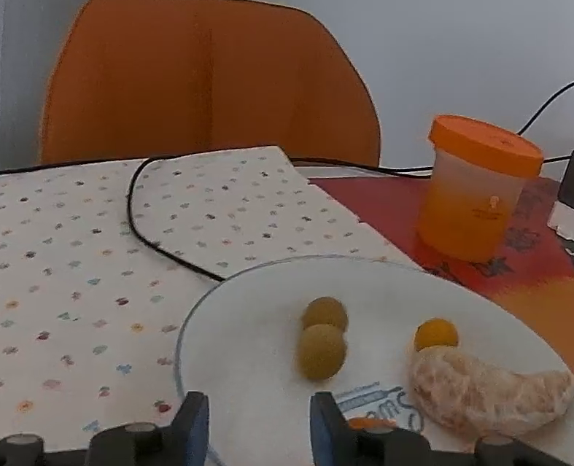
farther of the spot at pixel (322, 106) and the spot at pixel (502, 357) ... The spot at pixel (322, 106).
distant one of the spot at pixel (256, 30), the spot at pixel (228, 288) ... The spot at pixel (256, 30).
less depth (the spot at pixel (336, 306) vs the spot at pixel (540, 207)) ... The spot at pixel (336, 306).
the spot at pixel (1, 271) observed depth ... 0.310 metres.
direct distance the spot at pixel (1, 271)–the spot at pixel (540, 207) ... 0.604 metres.
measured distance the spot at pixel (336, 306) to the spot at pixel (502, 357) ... 0.100 metres.
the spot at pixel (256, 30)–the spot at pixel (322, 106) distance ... 0.144 metres.
